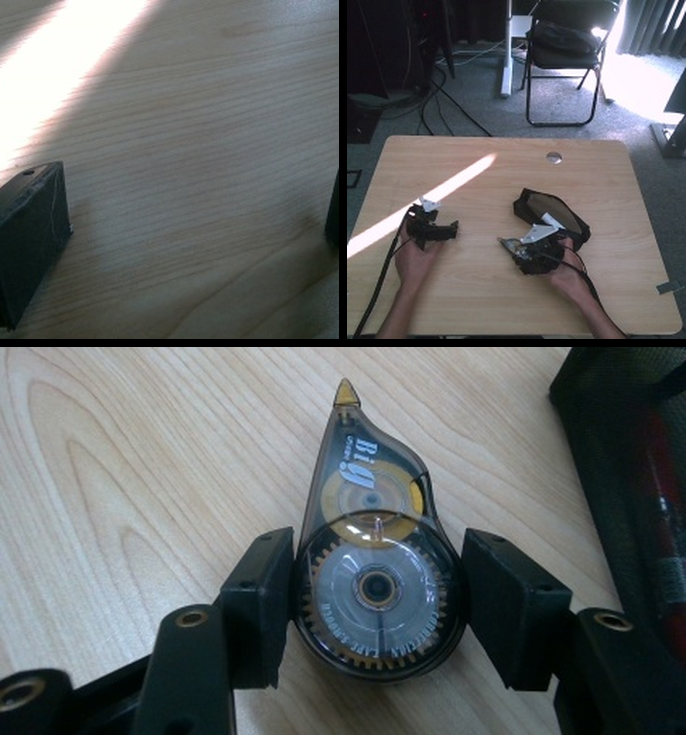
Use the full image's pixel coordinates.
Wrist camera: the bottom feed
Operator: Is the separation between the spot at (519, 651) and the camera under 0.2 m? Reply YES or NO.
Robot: YES
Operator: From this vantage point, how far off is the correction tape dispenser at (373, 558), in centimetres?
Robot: 9
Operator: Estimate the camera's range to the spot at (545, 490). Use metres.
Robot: 0.14
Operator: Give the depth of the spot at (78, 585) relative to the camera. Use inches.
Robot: 5
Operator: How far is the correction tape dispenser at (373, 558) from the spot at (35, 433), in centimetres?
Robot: 15
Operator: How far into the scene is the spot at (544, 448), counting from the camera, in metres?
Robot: 0.15
